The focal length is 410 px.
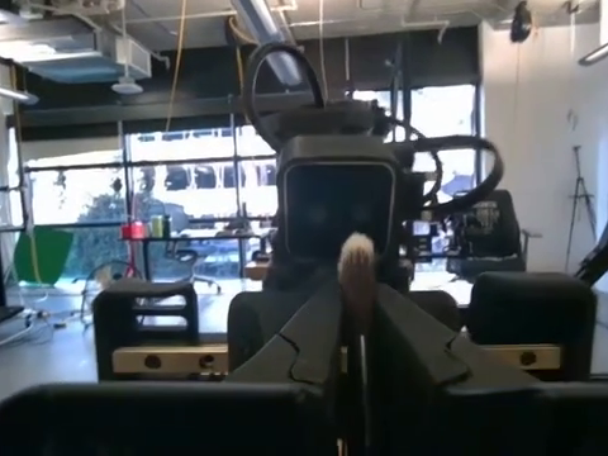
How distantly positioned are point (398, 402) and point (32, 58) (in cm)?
529.4

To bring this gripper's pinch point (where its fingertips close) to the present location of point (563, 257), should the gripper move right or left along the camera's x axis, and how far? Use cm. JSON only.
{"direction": "right", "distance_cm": 246.2}

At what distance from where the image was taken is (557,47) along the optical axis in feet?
12.948

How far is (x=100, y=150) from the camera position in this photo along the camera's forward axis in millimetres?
4615

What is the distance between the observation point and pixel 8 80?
4469 millimetres

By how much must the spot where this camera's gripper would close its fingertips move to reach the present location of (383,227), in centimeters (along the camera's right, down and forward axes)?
(1.8, -2.0, 5.6)

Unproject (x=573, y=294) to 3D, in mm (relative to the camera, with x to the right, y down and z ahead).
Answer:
(102, 25, 150)

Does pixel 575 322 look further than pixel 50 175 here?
No

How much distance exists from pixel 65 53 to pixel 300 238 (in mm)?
4942

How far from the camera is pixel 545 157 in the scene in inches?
152.86

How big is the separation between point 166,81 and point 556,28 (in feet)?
13.443

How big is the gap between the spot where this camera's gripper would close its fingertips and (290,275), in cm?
5.8

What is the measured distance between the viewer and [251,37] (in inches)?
170.30

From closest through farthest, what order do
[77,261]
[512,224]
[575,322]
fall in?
1. [575,322]
2. [512,224]
3. [77,261]

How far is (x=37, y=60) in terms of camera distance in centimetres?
423.7

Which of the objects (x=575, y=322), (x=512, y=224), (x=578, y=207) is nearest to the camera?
(x=575, y=322)

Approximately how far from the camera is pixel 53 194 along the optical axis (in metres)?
4.512

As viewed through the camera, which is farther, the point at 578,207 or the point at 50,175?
the point at 50,175

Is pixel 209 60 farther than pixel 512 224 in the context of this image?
Yes

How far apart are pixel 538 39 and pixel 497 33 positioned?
1.346ft

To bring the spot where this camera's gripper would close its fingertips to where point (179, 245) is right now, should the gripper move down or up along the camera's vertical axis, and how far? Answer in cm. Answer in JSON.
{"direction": "down", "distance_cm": 16.2}

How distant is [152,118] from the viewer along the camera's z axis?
4.580 m

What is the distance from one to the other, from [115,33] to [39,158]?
5.350 feet

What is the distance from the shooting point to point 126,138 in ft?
15.062

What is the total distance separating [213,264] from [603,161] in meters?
3.992

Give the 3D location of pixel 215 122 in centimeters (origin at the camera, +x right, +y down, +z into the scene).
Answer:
(-95.0, -114.6, 450.2)

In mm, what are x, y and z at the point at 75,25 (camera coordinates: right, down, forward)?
(-2209, -1955, 4040)
